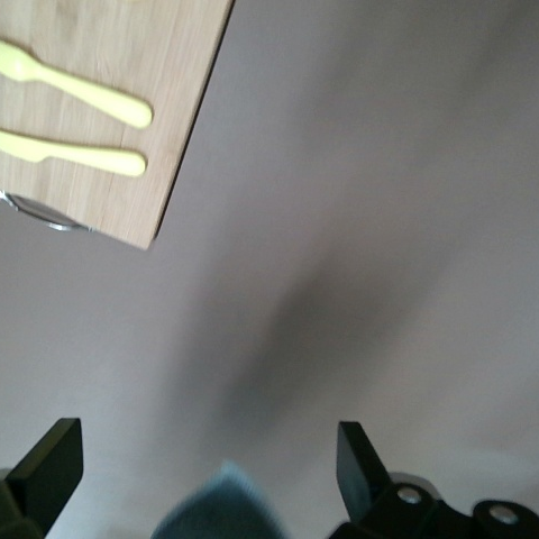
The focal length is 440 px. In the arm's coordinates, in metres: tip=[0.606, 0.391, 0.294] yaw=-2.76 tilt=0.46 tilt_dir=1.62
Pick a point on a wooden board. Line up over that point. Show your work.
Wooden board: at (151, 49)
Going straight down, the gripper lands at: (274, 173)
Error right in the picture ≈ -0.104 m
Error up in the picture ≈ 0.107 m
Picture right, in the arm's axes = (cos(yaw), sin(yaw)) = (cos(-2.76), sin(-2.76)) = (-0.928, -0.372)
Picture up, in the arm's axes = (-sin(yaw), cos(yaw)) = (0.372, -0.928)
Move = error right * picture right + error up * picture up = -0.104 * (-0.928, -0.372) + 0.107 * (0.372, -0.928) = (0.136, -0.061) m
Goal = tip + move = (0.606, 0.391) + (0.136, -0.061) = (0.742, 0.330) m
Length of the move = sqrt(0.136^2 + (-0.061)^2) = 0.149 m
Lined up already (within 0.02 m)? 0.149 >= 0.02, so no
